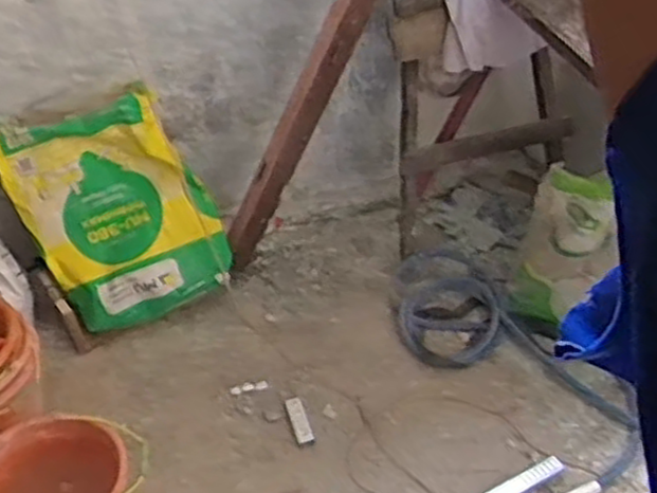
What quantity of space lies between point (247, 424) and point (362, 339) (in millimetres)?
346

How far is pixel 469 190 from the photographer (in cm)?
219.7

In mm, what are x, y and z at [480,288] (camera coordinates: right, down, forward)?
(375, 103, 1910)

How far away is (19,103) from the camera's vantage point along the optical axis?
5.817 ft

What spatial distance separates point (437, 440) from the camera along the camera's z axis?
5.516ft

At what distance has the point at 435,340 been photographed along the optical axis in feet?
6.057

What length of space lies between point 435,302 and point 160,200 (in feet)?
2.320

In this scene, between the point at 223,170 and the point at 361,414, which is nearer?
the point at 361,414

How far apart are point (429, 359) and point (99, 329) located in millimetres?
784

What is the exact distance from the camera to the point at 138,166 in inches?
71.12

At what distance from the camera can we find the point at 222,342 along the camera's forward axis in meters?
1.887

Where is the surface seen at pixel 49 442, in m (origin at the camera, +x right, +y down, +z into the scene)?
(-0.540, 0.380, 1.527)

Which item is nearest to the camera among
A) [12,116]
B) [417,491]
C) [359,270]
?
[417,491]

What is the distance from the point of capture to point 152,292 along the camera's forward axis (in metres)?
1.855

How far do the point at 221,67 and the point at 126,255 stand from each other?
509 mm

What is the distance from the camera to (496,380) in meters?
1.750

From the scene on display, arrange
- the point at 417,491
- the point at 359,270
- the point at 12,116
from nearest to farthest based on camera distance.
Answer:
the point at 417,491, the point at 12,116, the point at 359,270

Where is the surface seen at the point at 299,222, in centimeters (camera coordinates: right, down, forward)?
(-8.1, -6.8, 222.3)

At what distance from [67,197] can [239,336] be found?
517mm

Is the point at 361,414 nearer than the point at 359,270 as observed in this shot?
Yes

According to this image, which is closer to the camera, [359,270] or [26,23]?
[26,23]

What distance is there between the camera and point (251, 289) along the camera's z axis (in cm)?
198.8

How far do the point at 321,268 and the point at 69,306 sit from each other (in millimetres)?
621
